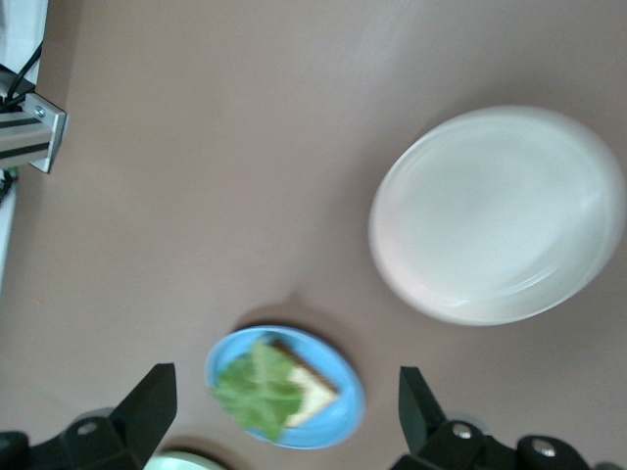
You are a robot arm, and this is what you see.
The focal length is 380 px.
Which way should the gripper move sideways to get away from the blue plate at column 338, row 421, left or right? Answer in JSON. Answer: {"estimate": "left"}
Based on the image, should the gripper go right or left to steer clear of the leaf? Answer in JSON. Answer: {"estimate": "right"}
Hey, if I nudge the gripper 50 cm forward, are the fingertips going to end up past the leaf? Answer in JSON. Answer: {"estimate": true}
